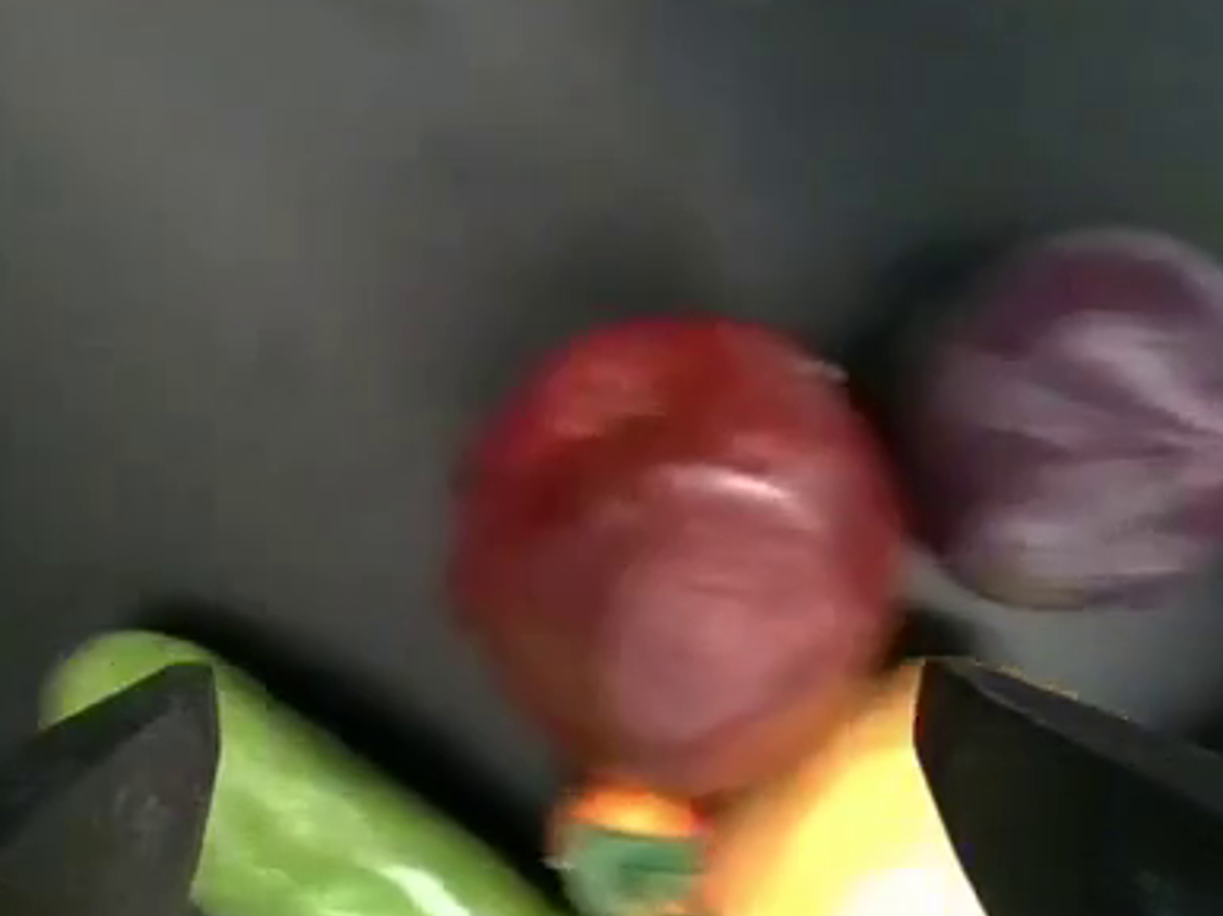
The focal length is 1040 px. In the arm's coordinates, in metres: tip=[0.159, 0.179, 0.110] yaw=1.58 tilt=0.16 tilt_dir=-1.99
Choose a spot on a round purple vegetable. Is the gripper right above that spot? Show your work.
Round purple vegetable: at (1120, 381)
Where the gripper would land: (615, 535)
Offset right in the image ≈ 0.081 m
Offset up in the image ≈ 0.024 m
Image right, in the arm's axes = (cos(yaw), sin(yaw)) = (cos(1.58), sin(1.58)) = (-0.009, 1.000)
Image up, in the arm's axes = (-sin(yaw), cos(yaw)) = (-1.000, -0.009)
Move = offset right × image right + offset up × image up = 0.081 × (-0.009, 1.000) + 0.024 × (-1.000, -0.009) = (-0.025, 0.081) m
Goal = tip + move = (0.159, 0.179) + (-0.025, 0.081) = (0.134, 0.260) m
Length of the move = √((-0.025)² + 0.081²) = 0.085 m
Lined up (within 0.02 m)? 0.085 ≥ 0.02, so no
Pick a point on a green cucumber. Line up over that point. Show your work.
Green cucumber: at (346, 879)
Where the gripper would land: (615, 535)
Offset right in the image ≈ -0.055 m
Offset up in the image ≈ -0.087 m
Image right, in the arm's axes = (cos(yaw), sin(yaw)) = (cos(1.58), sin(1.58)) = (-0.009, 1.000)
Image up, in the arm's axes = (-sin(yaw), cos(yaw)) = (-1.000, -0.009)
Move = offset right × image right + offset up × image up = -0.055 × (-0.009, 1.000) + (-0.087) × (-1.000, -0.009) = (0.087, -0.054) m
Goal = tip + move = (0.159, 0.179) + (0.087, -0.054) = (0.246, 0.125) m
Length of the move = √(0.087² + (-0.054)²) = 0.102 m
Lined up already (within 0.02 m)? 0.102 ≥ 0.02, so no
